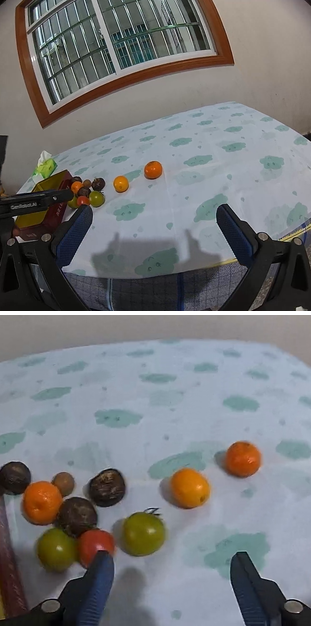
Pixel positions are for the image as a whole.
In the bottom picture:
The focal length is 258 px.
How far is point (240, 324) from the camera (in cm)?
78.2
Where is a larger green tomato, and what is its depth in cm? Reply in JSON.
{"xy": [143, 533], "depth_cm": 20.3}
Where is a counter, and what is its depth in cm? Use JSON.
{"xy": [295, 507], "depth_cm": 27.1}
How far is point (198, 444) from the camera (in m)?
0.322
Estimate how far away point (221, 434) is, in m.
0.341
